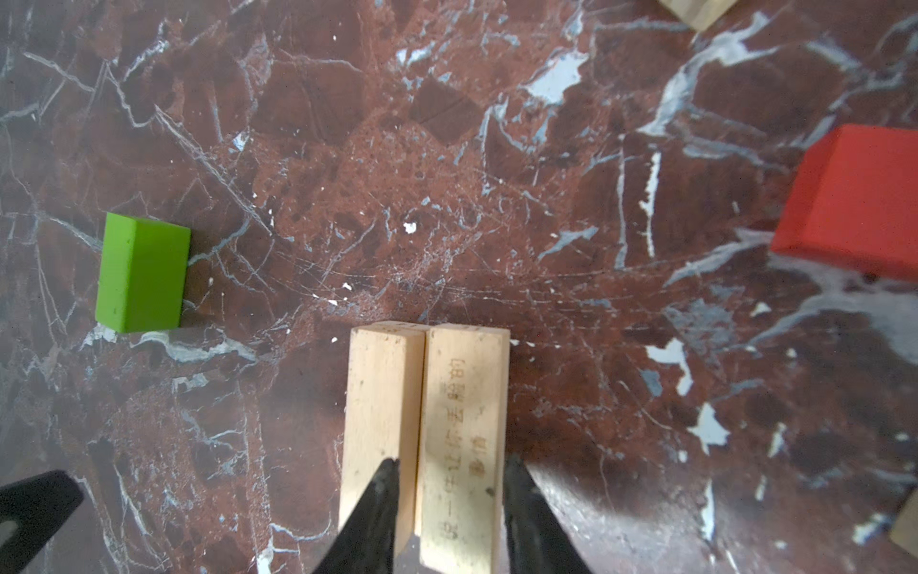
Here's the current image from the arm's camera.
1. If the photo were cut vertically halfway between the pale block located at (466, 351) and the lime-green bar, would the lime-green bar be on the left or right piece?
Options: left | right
left
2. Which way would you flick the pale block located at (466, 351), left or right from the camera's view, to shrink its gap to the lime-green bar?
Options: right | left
left
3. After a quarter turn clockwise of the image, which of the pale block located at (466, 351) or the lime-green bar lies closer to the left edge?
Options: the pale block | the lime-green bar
the pale block
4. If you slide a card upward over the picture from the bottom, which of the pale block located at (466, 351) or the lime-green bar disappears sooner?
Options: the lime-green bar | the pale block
the pale block
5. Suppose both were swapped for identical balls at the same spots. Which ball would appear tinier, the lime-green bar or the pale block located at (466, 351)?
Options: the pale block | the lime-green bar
the lime-green bar
